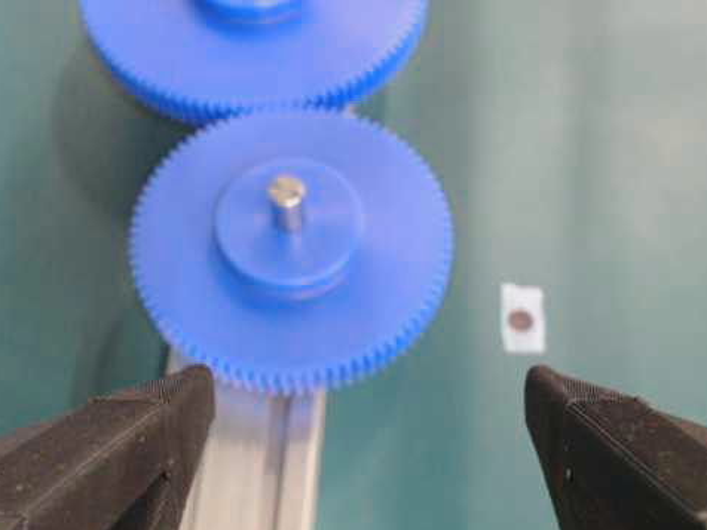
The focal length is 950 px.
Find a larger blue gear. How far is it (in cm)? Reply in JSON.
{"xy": [201, 63], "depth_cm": 40.6}
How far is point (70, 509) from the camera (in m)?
0.105
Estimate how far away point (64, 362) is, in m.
0.400
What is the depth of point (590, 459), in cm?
13.2
